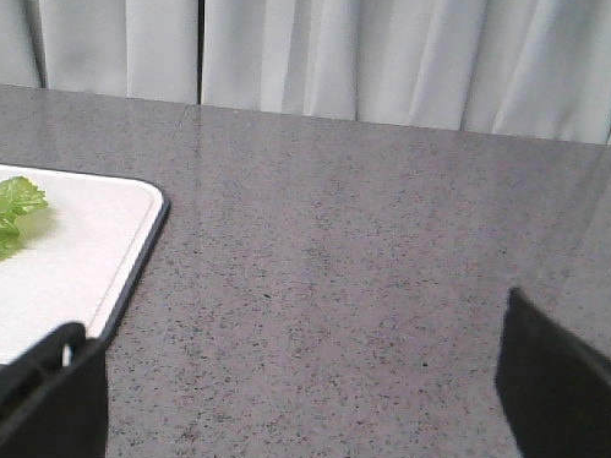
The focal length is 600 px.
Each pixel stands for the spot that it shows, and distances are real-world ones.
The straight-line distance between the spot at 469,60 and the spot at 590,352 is 26.5 in.
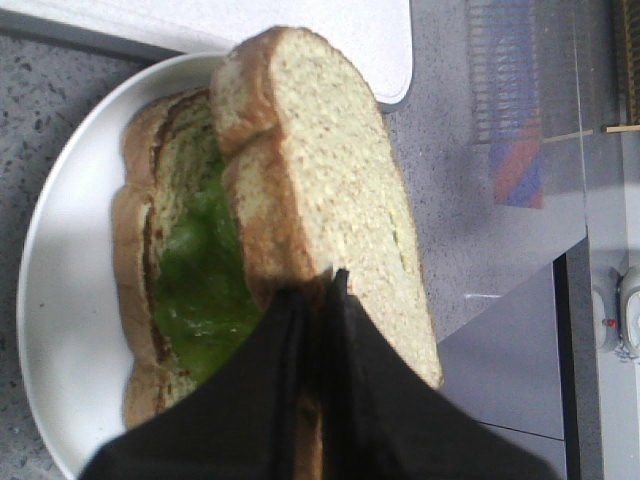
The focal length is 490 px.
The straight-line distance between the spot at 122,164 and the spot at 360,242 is 3.4 in.
